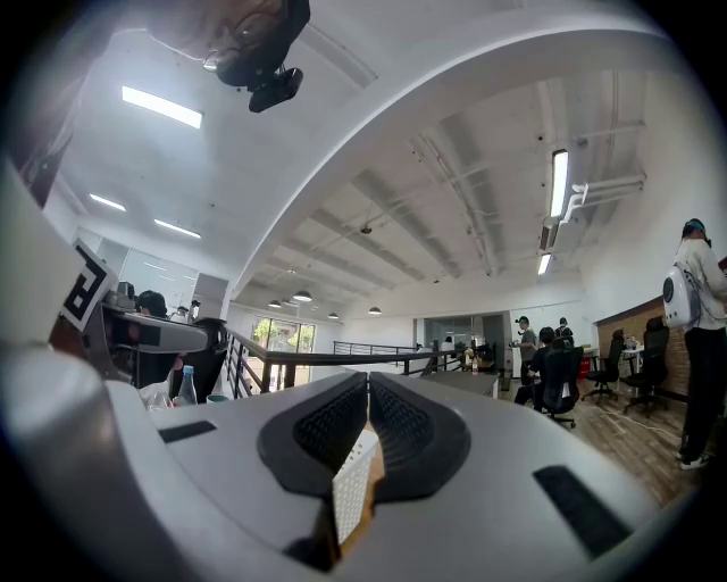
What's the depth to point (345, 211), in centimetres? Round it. 348 cm
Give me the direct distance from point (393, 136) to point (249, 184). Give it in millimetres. 3330 mm
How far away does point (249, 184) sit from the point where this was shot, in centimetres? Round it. 263 cm
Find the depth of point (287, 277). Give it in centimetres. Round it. 668 cm
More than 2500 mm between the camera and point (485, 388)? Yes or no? no
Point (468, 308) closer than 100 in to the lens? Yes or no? no
